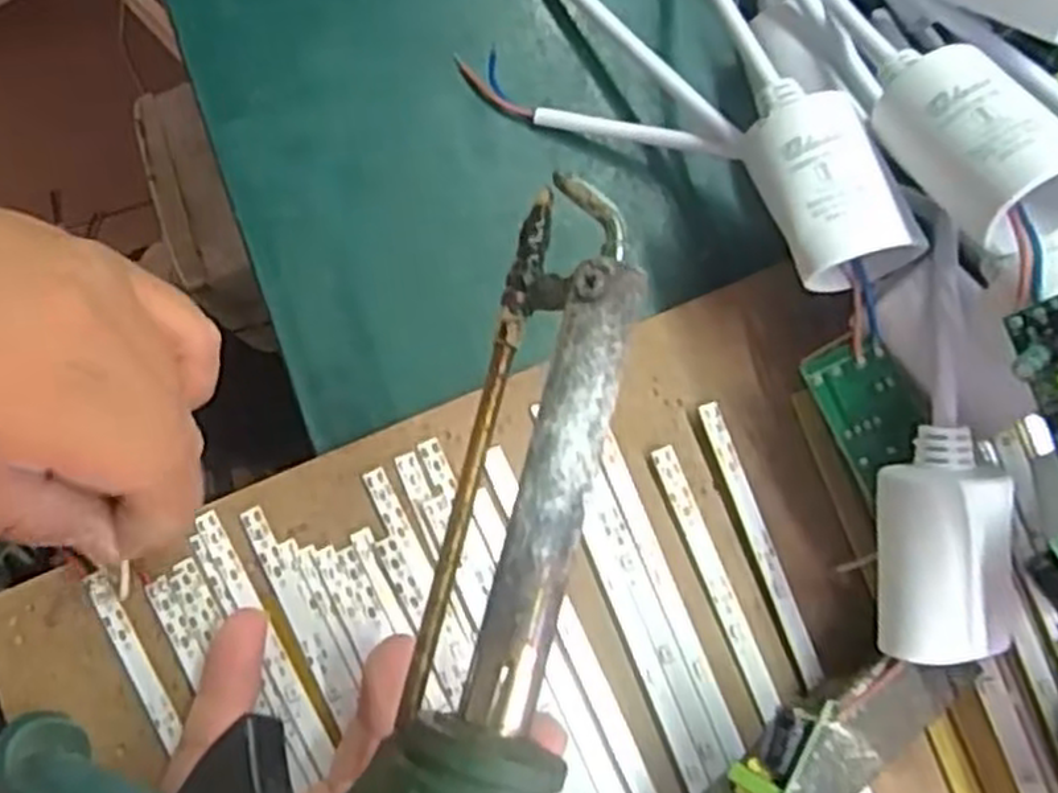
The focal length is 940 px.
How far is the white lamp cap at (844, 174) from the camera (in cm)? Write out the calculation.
Edge pixels: (777, 81), (872, 278)
Physical size ≈ 5.3 cm
Size in pixels = √((872 − 777)² + (278 − 81)²) = 219 px
Distance from the camera = focal length × physical size / size in pixels = 940 × 5.3 / 219 = 22.7 cm
